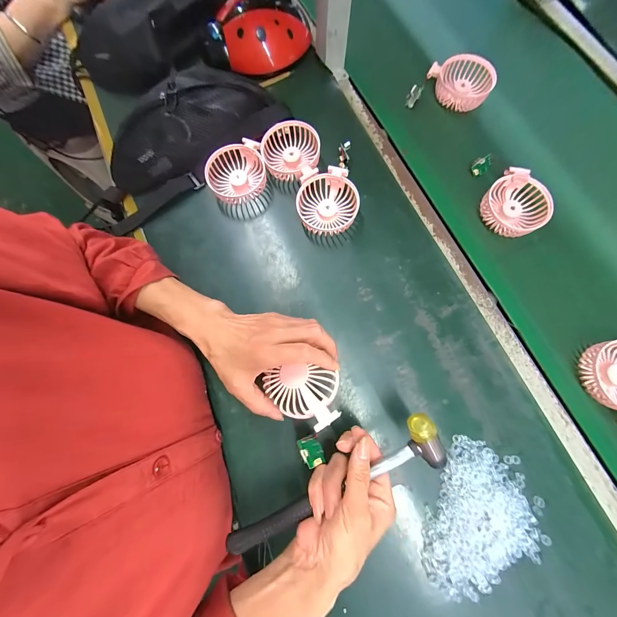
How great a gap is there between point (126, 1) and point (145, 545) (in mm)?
721

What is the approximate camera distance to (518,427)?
32.7 centimetres

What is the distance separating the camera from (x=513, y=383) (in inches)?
13.21

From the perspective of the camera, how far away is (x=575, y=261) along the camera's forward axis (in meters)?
0.36

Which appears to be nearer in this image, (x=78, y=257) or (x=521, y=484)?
(x=78, y=257)

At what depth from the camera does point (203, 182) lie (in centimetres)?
42.1

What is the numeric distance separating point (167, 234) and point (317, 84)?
34.2cm

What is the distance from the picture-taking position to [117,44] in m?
0.43

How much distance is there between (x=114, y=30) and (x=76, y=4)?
0.531 ft

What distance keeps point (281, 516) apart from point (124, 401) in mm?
186

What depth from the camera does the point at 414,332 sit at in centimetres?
35.8

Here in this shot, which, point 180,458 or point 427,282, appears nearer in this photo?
point 180,458

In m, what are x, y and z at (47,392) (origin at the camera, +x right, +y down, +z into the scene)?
(-0.178, 0.057, 0.178)

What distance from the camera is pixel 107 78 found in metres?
0.46

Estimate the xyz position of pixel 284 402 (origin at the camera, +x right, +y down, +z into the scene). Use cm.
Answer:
(-2.7, 10.4, 28.7)

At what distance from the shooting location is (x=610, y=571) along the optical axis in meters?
0.29

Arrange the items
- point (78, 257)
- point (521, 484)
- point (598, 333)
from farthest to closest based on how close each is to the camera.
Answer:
point (598, 333) > point (521, 484) > point (78, 257)

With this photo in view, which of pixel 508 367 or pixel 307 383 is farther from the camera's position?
pixel 508 367

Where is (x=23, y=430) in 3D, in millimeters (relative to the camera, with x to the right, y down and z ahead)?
(-173, 74, 158)

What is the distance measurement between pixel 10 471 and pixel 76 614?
9.8 centimetres

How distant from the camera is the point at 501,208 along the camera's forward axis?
0.39m

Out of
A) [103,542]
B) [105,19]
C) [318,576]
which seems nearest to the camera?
[103,542]

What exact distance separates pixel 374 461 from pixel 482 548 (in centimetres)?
17.6
